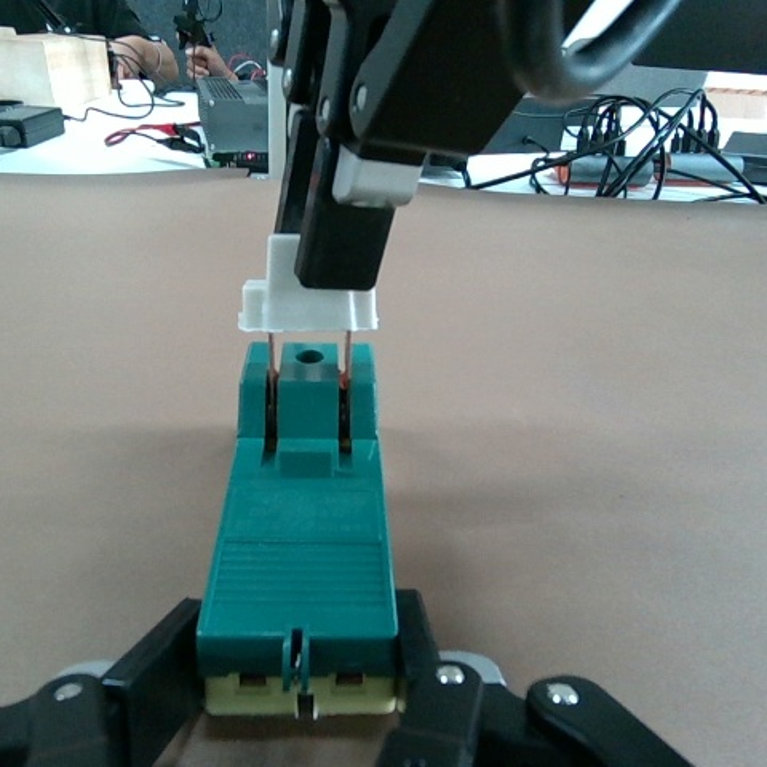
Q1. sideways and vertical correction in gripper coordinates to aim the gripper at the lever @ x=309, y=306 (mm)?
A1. Move 3 mm right and 84 mm up.

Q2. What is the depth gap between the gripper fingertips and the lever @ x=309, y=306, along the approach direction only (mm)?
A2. 10 mm in the pointing direction.

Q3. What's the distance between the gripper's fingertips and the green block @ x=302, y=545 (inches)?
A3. 1.3 in.

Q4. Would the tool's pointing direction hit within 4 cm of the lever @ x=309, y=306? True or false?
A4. False.

